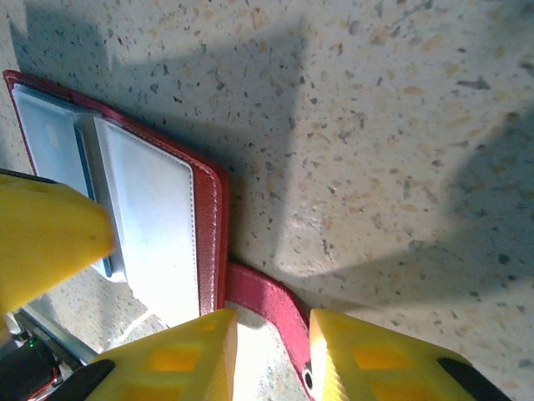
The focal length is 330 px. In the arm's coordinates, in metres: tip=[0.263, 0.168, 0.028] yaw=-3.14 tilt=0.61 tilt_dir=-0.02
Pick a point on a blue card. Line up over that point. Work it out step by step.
Blue card: pixel (48, 138)
Spot straight below the gripper: (308, 285)
Offset right in the image ~ -0.133 m
Offset up in the image ~ 0.034 m
Image right, in the arm's axes = (cos(yaw), sin(yaw)) = (cos(-3.14), sin(-3.14)) = (-1.000, -0.002)
Image up, in the arm's axes = (-sin(yaw), cos(yaw)) = (0.002, -1.000)
Move = offset right * image right + offset up * image up = -0.133 * (-1.000, -0.002) + 0.034 * (0.002, -1.000) = (0.133, -0.034) m
New position = tip + move = (0.263, 0.168) + (0.133, -0.034) = (0.396, 0.134) m
Distance to move = sqrt(0.133**2 + (-0.034)**2) = 0.137 m
Lined up to begin with (within 0.02 m)? 0.137 >= 0.02, so no
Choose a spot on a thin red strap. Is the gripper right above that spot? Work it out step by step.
Thin red strap: pixel (269, 302)
Spot straight below the gripper: (308, 285)
Offset right in the image ~ -0.015 m
Offset up in the image ~ -0.014 m
Image right, in the arm's axes = (cos(yaw), sin(yaw)) = (cos(-3.14), sin(-3.14)) = (-1.000, -0.002)
Image up, in the arm's axes = (-sin(yaw), cos(yaw)) = (0.002, -1.000)
Move = offset right * image right + offset up * image up = -0.015 * (-1.000, -0.002) + (-0.014) * (0.002, -1.000) = (0.015, 0.014) m
New position = tip + move = (0.263, 0.168) + (0.015, 0.014) = (0.278, 0.182) m
Distance to move = sqrt(0.015**2 + 0.014**2) = 0.021 m
Lined up (within 0.02 m)? 0.021 >= 0.02, so no
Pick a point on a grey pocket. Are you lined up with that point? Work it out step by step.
Grey pocket: pixel (158, 234)
Spot straight below the gripper: (308, 285)
Offset right in the image ~ -0.062 m
Offset up in the image ~ 0.004 m
Image right, in the arm's axes = (cos(yaw), sin(yaw)) = (cos(-3.14), sin(-3.14)) = (-1.000, -0.002)
Image up, in the arm's axes = (-sin(yaw), cos(yaw)) = (0.002, -1.000)
Move = offset right * image right + offset up * image up = -0.062 * (-1.000, -0.002) + 0.004 * (0.002, -1.000) = (0.062, -0.004) m
New position = tip + move = (0.263, 0.168) + (0.062, -0.004) = (0.325, 0.164) m
Distance to move = sqrt(0.062**2 + (-0.004)**2) = 0.062 m
Lined up (within 0.02 m)? 0.062 >= 0.02, so no
